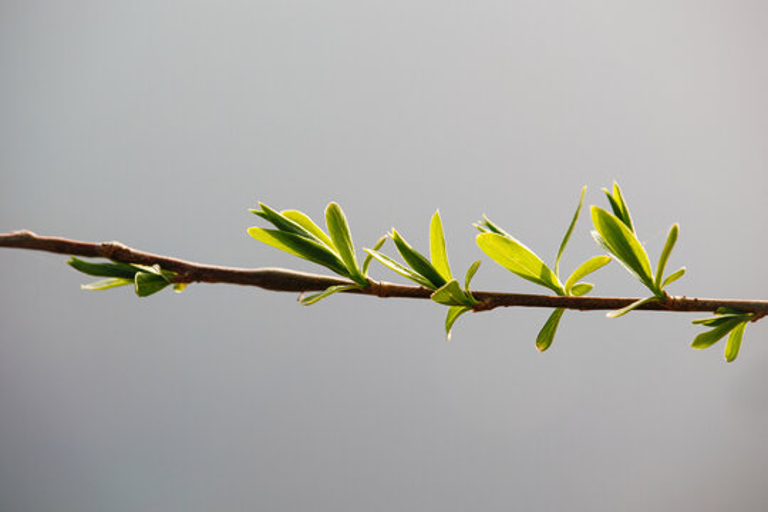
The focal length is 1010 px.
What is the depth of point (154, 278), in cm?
17.8
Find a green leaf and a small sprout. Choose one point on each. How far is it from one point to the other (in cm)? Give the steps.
Green leaf: pixel (300, 248), depth ≈ 18.9 cm
Small sprout: pixel (538, 266), depth ≈ 19.0 cm
Difference in the image plane ≈ 4.4 cm
Depth difference = 19.0 − 18.9 = 0.1 cm
Straight-line distance = √(difference in the image plane² + depth difference²) = √(4.4² + 0.1²) = 4.4 cm
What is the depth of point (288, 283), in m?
0.173
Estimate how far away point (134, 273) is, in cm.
18.1
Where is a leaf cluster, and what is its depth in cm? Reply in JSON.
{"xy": [127, 276], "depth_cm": 18.2}
